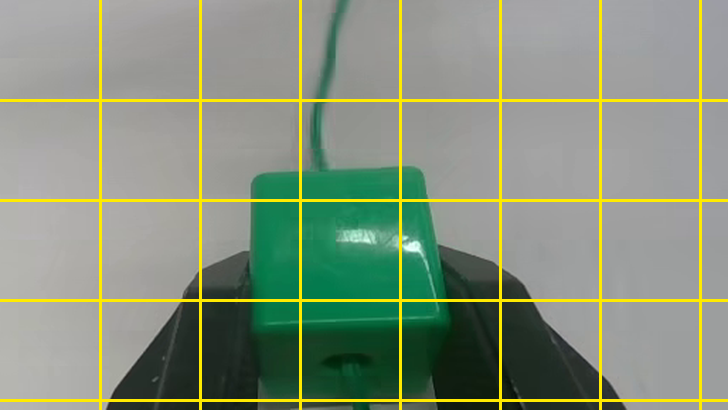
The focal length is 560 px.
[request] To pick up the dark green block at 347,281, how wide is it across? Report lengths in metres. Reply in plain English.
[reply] Roughly 0.026m.
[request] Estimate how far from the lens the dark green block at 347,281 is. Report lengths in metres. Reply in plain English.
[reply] It's 0.079m away.
